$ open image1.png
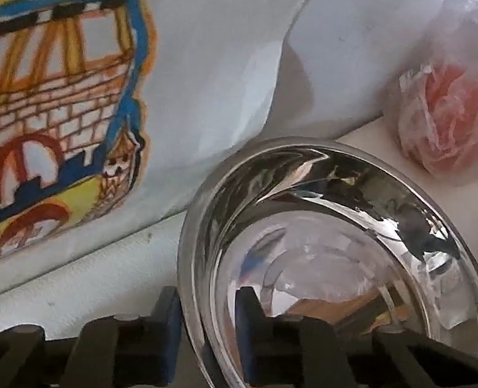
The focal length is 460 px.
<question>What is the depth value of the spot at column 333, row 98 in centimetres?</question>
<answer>It's about 23.5 centimeters away.</answer>
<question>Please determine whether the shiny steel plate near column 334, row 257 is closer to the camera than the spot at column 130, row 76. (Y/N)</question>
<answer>N.</answer>
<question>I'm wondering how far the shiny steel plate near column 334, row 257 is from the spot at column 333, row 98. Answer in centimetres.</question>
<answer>Approximately 8.2 centimeters.</answer>
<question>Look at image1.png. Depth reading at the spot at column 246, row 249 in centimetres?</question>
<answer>The depth is 20.1 centimeters.</answer>
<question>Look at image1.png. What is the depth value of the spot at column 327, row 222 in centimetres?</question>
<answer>It's about 22.5 centimeters away.</answer>
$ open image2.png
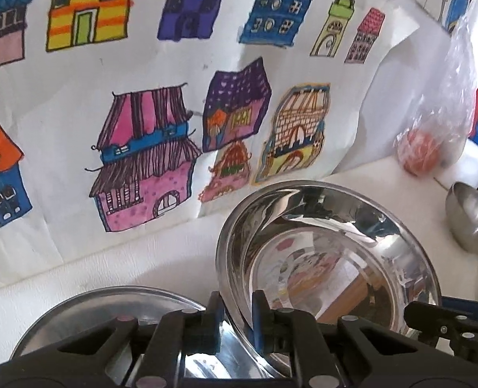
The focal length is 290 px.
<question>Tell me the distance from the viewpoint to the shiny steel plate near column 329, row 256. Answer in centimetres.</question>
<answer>Around 21.6 centimeters.</answer>
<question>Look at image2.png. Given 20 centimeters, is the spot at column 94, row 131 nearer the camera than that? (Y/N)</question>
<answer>Y.</answer>
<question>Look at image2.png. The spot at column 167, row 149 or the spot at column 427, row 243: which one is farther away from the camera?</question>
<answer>The spot at column 427, row 243 is farther.</answer>
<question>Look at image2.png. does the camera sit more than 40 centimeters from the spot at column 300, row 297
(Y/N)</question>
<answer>N.</answer>
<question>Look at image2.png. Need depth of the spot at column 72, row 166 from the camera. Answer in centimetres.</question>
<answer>It's 15.0 centimeters away.</answer>
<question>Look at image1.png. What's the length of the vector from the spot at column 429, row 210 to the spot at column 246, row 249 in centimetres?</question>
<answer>The distance is about 10.0 centimeters.</answer>
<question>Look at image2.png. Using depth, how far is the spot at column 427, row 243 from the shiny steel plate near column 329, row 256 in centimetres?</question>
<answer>It's about 17.5 centimeters.</answer>
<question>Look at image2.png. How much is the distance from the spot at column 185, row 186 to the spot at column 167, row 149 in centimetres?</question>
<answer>They're about 4.3 centimeters apart.</answer>
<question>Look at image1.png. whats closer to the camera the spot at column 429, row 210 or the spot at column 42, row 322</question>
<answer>The closer one is the spot at column 42, row 322.</answer>
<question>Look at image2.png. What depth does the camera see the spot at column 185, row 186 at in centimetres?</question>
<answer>It's 22.1 centimeters away.</answer>
